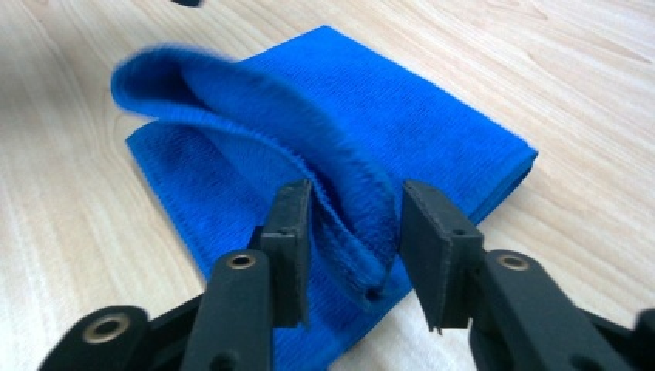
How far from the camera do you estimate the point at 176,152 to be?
16.7cm

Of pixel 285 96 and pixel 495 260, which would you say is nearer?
pixel 495 260

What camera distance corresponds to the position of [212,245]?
0.433 feet

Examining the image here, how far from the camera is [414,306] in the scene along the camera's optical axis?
0.134 m

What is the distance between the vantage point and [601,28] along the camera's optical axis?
0.241 metres

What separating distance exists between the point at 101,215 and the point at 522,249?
19.5 cm

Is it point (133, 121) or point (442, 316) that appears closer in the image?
point (442, 316)

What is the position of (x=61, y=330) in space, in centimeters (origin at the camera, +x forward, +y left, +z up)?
(13.2, 10.5, -5.7)

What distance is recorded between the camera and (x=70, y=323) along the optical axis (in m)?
0.133

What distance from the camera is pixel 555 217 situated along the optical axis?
6.11 inches

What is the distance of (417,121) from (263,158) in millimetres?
79

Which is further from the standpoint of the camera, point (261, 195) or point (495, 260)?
point (261, 195)

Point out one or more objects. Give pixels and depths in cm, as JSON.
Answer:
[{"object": "cloth", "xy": [255, 99], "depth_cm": 12.2}]

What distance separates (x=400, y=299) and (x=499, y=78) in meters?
0.161

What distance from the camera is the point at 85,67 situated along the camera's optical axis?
227mm

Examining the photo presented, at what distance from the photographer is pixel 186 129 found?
171mm

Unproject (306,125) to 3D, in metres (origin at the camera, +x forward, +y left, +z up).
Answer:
(0.114, 0.007, 0.020)

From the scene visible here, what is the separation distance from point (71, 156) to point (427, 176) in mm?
186
